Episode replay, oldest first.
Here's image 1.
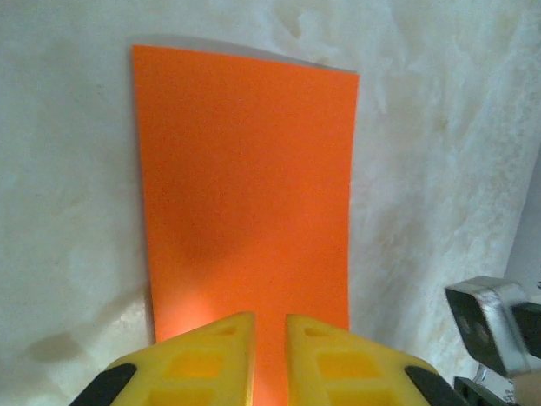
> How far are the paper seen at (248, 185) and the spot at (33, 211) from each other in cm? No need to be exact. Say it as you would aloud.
Six centimetres
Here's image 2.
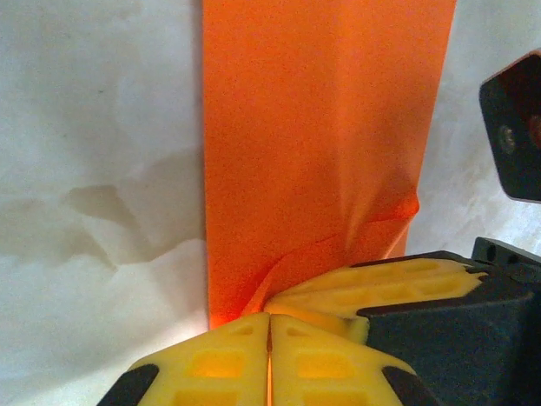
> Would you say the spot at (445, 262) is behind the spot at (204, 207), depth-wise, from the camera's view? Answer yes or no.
Yes
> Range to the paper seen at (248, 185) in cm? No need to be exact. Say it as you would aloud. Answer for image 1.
Eleven centimetres
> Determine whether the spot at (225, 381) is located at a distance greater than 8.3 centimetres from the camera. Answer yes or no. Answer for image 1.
No
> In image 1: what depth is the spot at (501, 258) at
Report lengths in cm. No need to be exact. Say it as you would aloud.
Forty-eight centimetres
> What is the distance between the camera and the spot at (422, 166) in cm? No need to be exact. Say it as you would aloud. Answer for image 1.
Twenty-one centimetres
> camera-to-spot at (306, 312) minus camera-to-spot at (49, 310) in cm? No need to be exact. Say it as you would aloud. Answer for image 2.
Two centimetres
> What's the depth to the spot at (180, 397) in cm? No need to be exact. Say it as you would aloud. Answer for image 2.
Six centimetres
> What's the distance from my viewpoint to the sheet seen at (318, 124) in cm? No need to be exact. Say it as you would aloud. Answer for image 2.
Ten centimetres
